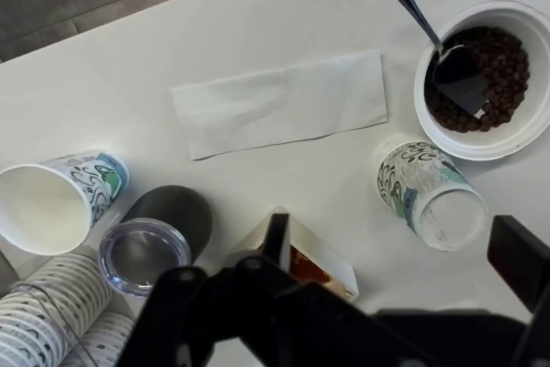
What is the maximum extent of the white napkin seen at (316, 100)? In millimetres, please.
233 mm
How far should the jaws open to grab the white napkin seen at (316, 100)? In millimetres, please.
80 mm
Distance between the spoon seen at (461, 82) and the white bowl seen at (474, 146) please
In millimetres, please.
72 mm
